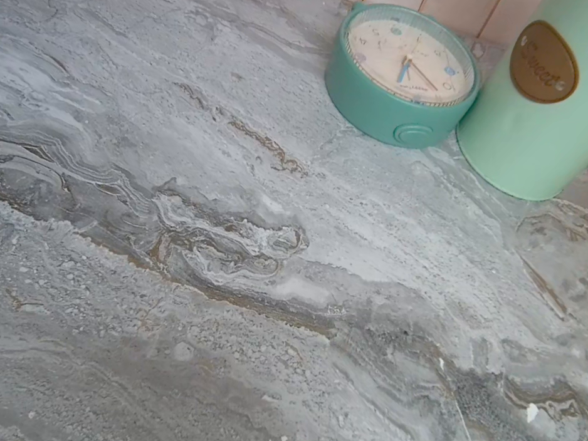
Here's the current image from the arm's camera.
[INFO] the green clock span across (cm): 11
[INFO] distance from camera to the green clock (cm): 33
